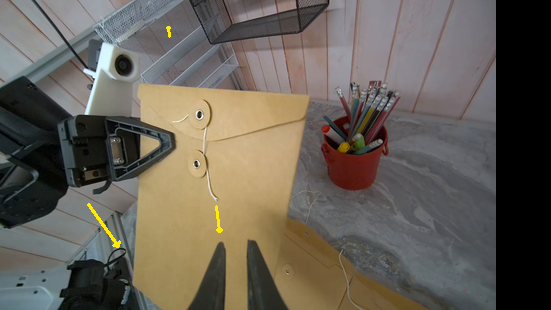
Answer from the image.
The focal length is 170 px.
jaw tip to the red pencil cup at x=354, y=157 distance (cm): 29.3
